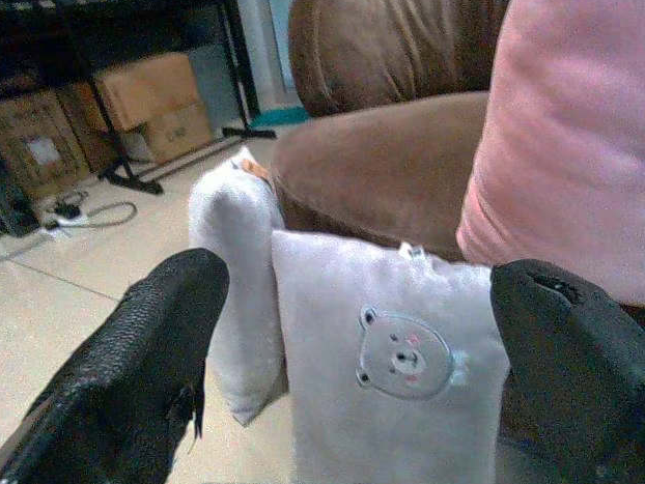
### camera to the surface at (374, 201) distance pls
48.6 centimeters

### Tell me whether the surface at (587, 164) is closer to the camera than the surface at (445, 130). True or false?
true

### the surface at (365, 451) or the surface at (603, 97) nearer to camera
the surface at (603, 97)

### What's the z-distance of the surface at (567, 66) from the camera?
25.2 centimeters

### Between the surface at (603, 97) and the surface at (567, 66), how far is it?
2.8 centimeters

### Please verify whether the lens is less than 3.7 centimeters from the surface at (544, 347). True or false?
false

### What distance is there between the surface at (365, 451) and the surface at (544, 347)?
36.2 centimeters

